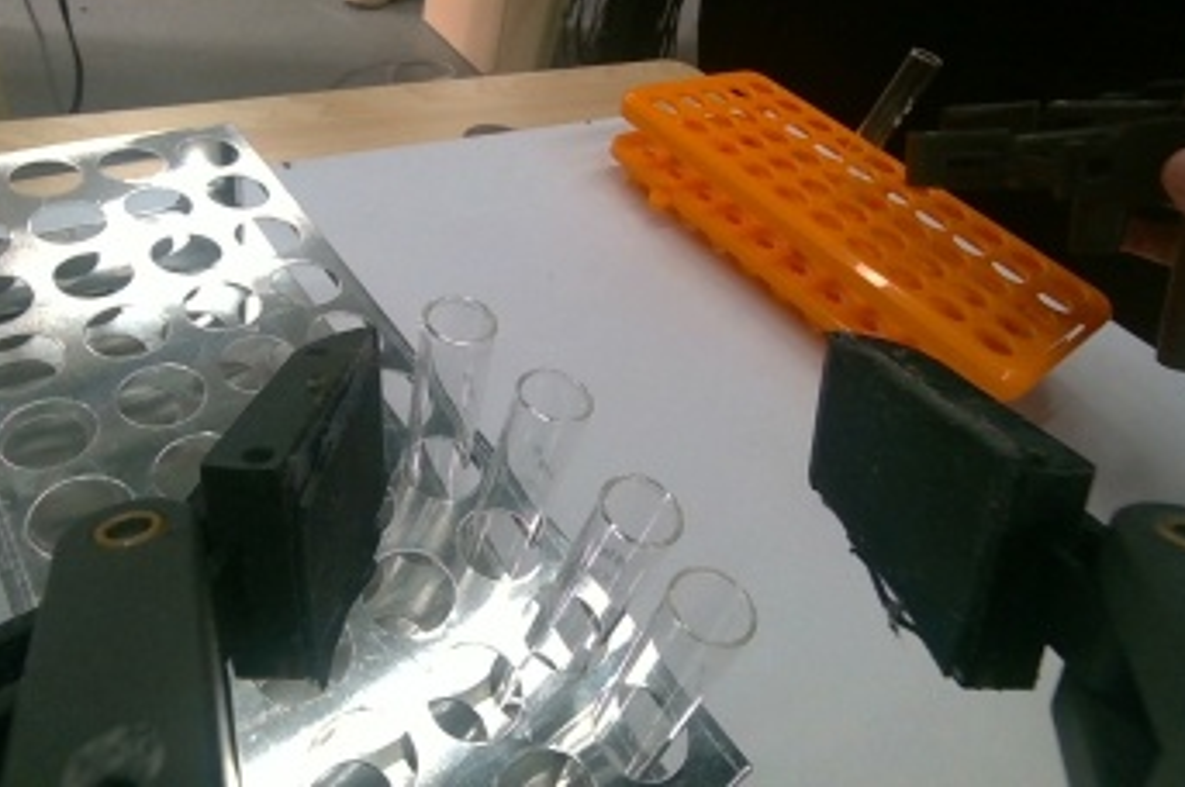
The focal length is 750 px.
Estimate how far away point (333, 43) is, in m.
2.050
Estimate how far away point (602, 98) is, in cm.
55.5
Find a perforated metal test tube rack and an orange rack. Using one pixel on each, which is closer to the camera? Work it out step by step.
Perforated metal test tube rack: at (126, 274), depth ≈ 19.5 cm
Orange rack: at (868, 250), depth ≈ 35.0 cm
Comparison: 19.5 < 35.0
Closer: perforated metal test tube rack
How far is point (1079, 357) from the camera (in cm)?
41.3
